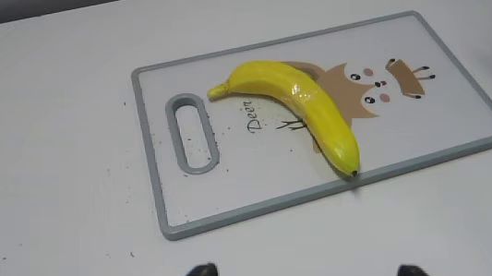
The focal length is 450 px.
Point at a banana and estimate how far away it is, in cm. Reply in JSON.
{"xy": [278, 80], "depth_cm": 45.5}
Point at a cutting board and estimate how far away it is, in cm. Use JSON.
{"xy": [234, 159], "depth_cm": 43.3}
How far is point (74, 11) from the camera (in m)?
0.571
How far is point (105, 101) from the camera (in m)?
0.481
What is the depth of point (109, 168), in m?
0.430
